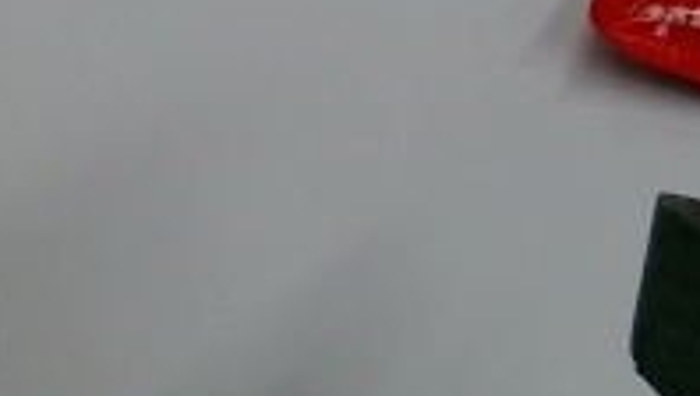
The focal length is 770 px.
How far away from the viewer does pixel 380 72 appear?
0.223m

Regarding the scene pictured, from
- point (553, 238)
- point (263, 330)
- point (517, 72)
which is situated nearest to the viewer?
point (263, 330)

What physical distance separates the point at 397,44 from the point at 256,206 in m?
0.072

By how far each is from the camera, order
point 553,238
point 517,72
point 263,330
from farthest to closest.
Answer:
1. point 517,72
2. point 553,238
3. point 263,330

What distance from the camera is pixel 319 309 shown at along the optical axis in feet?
0.575

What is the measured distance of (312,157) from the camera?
20.2 cm

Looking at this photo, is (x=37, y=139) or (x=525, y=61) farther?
(x=525, y=61)

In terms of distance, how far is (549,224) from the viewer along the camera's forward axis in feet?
0.642

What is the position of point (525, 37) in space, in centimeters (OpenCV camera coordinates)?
(5.0, -4.7, 23.6)

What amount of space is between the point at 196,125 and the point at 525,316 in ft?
0.314

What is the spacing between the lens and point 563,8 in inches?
9.64

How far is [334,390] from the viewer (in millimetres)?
164

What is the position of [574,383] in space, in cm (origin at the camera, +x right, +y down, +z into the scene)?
(4.6, 3.9, 17.1)

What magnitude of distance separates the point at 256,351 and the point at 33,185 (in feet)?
0.243

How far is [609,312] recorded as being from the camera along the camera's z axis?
0.182 m

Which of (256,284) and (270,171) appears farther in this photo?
(270,171)

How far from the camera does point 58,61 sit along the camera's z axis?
0.707ft

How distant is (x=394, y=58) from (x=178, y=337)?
0.106m

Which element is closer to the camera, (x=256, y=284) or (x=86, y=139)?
(x=256, y=284)

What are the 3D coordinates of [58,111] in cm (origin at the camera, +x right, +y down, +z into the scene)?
(-8.1, -2.4, 20.4)

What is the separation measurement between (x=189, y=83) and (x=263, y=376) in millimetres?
91

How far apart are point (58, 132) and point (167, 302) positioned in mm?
62

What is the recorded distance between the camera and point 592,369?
173mm
